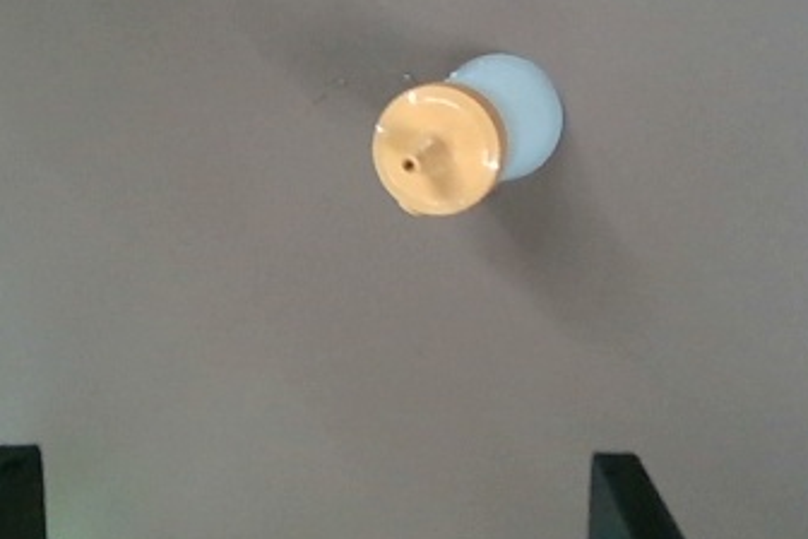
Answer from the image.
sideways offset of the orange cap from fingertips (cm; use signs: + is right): 3.5
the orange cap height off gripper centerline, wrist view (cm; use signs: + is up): 3.3
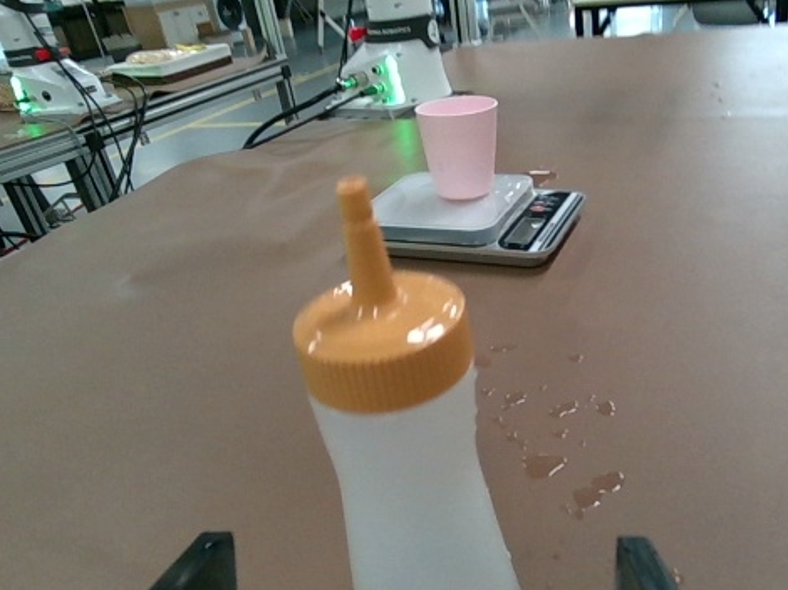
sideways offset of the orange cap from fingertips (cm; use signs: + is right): -1.4
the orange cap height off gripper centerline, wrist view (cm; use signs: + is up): 5.0
